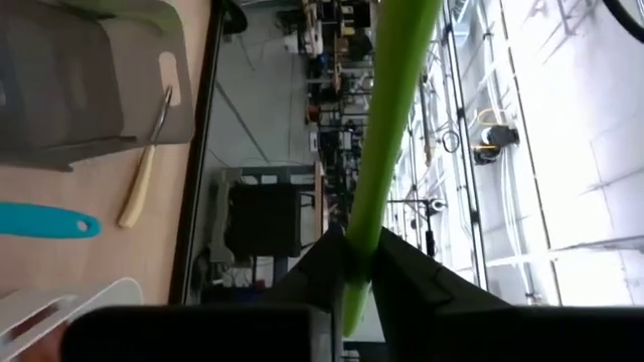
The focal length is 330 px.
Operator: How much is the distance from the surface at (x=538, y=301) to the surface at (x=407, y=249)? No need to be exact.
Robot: 4.0 m
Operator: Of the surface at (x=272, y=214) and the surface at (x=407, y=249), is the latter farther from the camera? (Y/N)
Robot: N
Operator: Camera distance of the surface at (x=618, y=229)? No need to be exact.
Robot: 2.5 m
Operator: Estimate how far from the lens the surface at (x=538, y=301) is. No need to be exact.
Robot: 3.3 m
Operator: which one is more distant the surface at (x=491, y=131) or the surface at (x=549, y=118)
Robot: The surface at (x=491, y=131)
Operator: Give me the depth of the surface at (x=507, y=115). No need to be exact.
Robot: 3.9 m
